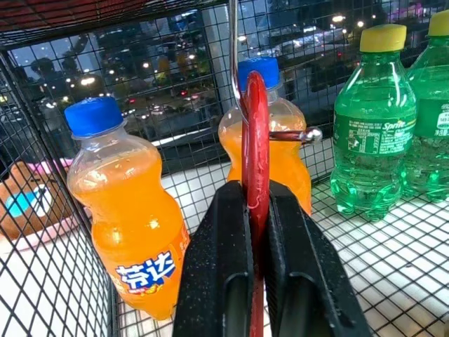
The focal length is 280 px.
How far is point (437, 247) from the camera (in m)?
0.235
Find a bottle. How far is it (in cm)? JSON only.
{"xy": [139, 233], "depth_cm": 17.6}
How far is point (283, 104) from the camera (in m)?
0.197
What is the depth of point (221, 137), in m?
0.212
